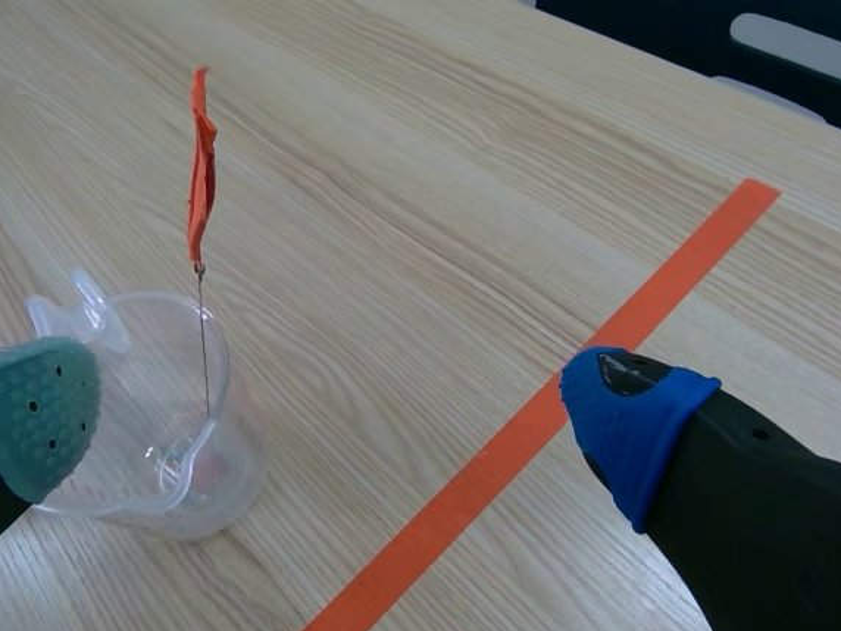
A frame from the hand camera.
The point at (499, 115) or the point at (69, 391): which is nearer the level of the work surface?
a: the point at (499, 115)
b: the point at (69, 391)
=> a: the point at (499, 115)
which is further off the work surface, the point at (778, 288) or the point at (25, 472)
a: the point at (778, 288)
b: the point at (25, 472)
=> b: the point at (25, 472)
